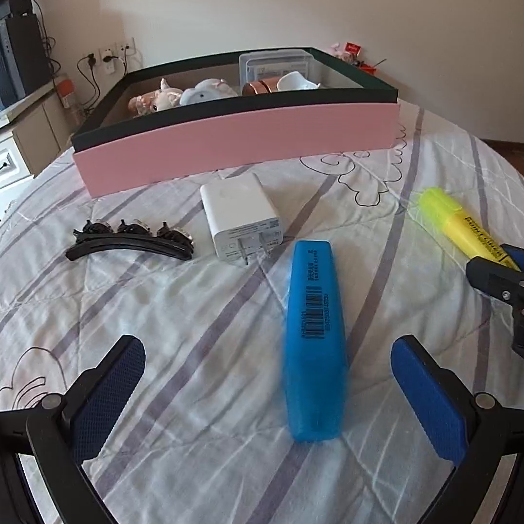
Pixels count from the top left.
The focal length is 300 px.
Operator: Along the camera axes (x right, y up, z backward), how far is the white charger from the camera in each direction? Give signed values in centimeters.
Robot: [-1.3, 1.9, -16.4]
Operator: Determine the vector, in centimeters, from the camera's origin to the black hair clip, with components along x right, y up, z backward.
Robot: [-8.4, 0.6, -17.1]
